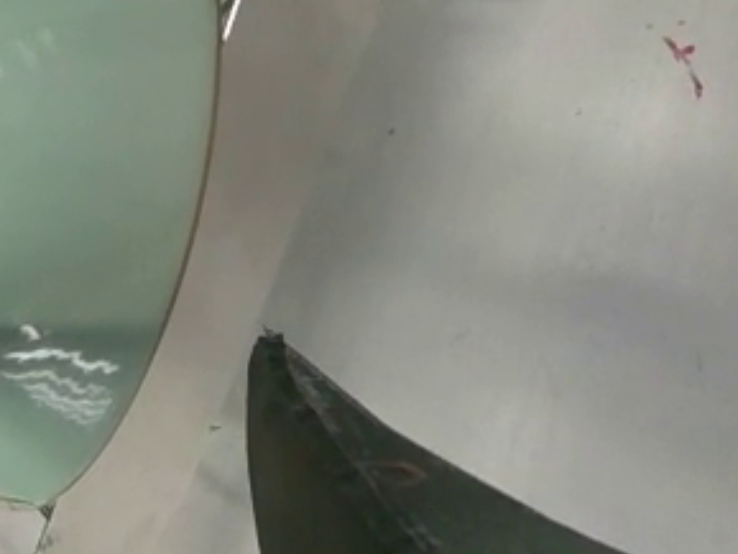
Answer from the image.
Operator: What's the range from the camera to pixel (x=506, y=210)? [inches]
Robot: Seen from the camera, pixel (x=506, y=210) lies at a depth of 8.6 in.
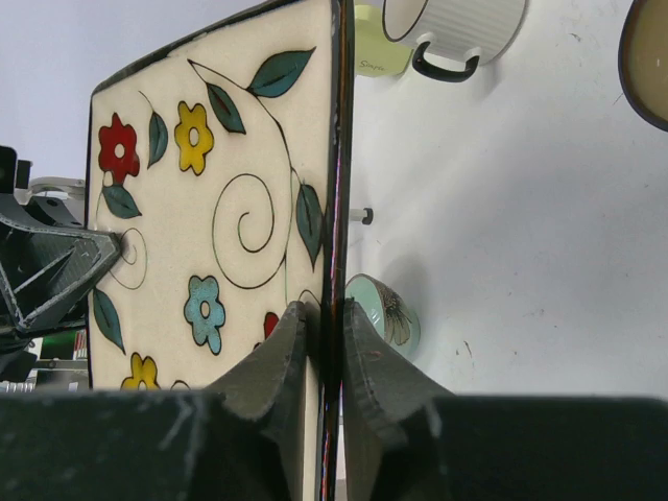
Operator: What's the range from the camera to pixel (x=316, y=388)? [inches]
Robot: Seen from the camera, pixel (x=316, y=388) lies at a depth of 5.3 in.
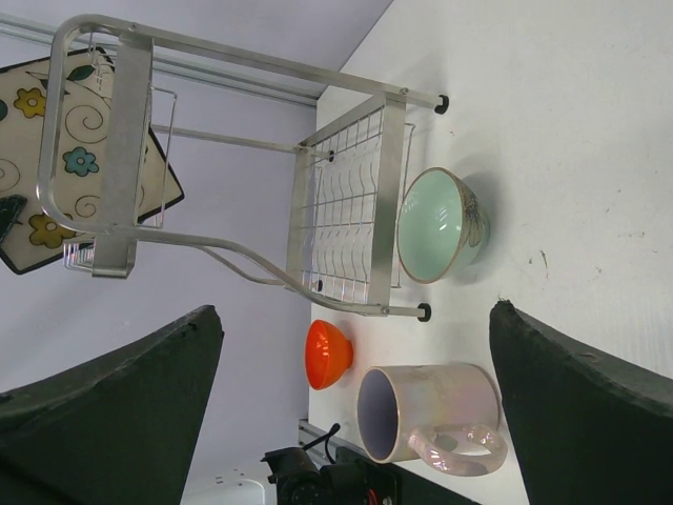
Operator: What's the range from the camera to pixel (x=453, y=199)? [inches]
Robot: Seen from the camera, pixel (x=453, y=199) lies at a depth of 18.6 in.
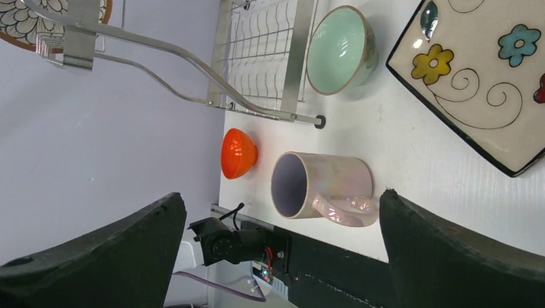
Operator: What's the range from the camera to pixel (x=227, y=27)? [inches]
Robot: Seen from the camera, pixel (x=227, y=27) lies at a depth of 32.7 in.
